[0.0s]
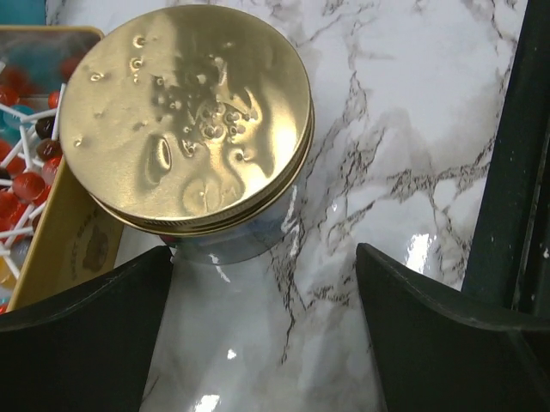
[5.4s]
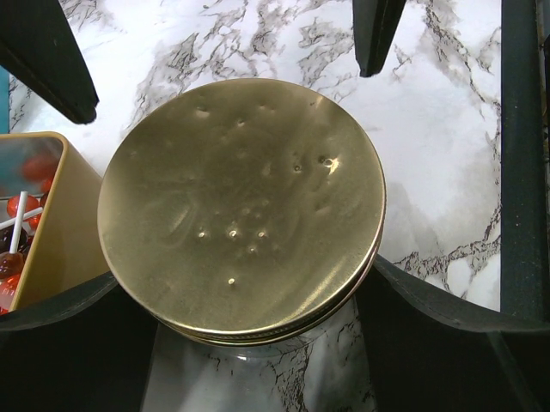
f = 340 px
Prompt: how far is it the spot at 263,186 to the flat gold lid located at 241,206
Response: 0.8 centimeters

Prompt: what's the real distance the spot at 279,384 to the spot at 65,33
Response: 14.1 centimeters

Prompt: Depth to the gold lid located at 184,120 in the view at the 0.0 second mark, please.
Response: 10.5 centimeters

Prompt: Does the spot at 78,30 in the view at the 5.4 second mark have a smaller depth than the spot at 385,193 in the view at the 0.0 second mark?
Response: Nope

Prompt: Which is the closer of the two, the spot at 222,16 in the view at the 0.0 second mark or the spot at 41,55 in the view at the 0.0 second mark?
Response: The spot at 222,16 in the view at the 0.0 second mark

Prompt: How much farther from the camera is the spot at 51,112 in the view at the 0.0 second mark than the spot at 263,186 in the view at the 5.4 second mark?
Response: 7.8 centimeters

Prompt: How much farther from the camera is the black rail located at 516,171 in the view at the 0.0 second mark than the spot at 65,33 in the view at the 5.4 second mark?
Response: 6.8 centimeters

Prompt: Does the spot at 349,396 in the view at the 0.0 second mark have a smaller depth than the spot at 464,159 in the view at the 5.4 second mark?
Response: Yep

